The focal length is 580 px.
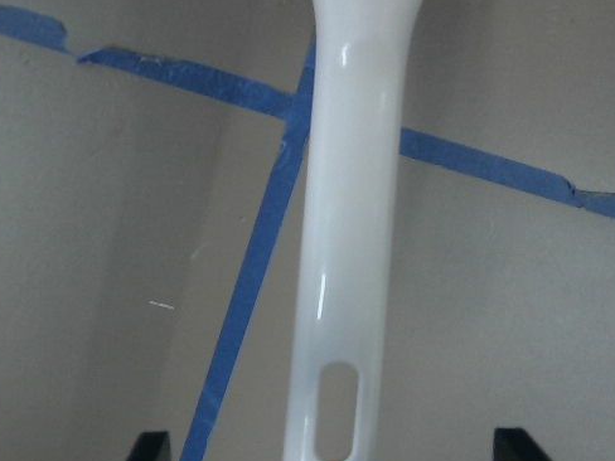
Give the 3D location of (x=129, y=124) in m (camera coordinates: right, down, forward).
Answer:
(-0.063, -0.037, 0.203)

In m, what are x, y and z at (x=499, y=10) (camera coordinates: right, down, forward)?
(0.065, -0.074, 0.198)

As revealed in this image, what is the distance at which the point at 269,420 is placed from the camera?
25.4 centimetres

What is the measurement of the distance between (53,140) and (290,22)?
9.2cm

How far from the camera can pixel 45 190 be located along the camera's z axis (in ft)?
0.687

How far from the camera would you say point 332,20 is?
0.141 meters

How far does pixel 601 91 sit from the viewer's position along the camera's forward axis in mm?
211

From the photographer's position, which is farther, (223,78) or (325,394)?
(325,394)

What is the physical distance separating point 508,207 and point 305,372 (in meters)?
0.117

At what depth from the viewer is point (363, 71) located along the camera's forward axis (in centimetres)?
14.4

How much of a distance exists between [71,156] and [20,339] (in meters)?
0.081

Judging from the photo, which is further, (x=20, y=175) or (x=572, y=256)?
(x=572, y=256)

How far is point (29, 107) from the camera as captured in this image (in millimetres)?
198

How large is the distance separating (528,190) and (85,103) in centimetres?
16.5

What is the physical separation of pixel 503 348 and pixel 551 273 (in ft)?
0.124

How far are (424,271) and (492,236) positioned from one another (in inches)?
1.16

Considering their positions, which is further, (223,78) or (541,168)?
(541,168)

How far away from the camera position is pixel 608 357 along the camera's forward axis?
0.255 meters

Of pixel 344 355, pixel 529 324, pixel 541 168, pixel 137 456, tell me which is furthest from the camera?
pixel 529 324

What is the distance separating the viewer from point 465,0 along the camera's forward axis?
197 mm

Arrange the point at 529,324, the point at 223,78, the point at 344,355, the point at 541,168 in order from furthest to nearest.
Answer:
the point at 529,324
the point at 541,168
the point at 223,78
the point at 344,355

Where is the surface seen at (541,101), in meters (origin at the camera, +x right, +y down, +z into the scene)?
(0.084, -0.046, 0.211)

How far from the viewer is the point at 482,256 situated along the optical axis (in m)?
0.232
